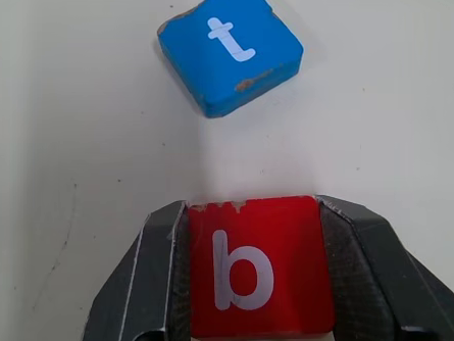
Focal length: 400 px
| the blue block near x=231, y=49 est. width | 3 cm |
